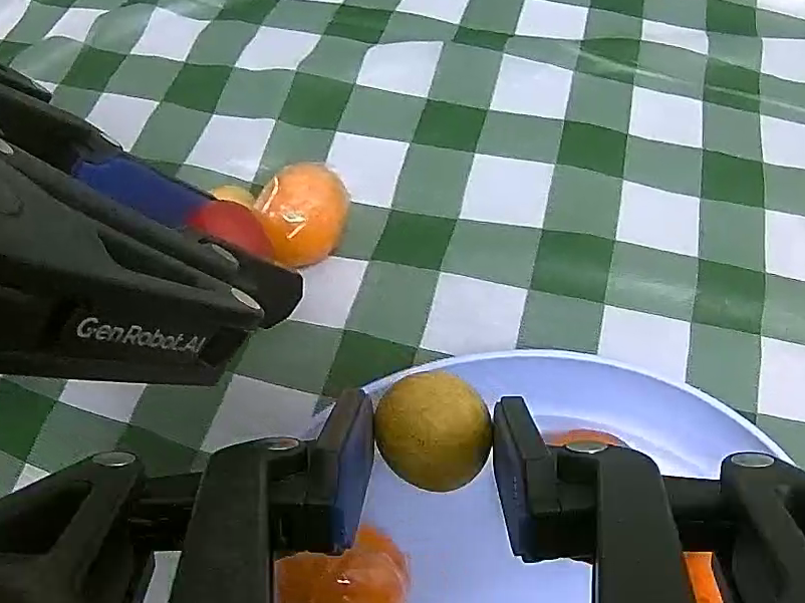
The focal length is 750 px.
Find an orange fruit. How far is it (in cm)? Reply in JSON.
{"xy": [303, 204], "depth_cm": 27.1}
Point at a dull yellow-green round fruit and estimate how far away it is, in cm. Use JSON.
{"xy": [432, 421], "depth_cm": 13.6}
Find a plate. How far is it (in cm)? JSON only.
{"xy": [466, 571], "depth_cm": 20.9}
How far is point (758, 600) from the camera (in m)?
0.069
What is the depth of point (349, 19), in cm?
36.2
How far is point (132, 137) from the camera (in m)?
0.321
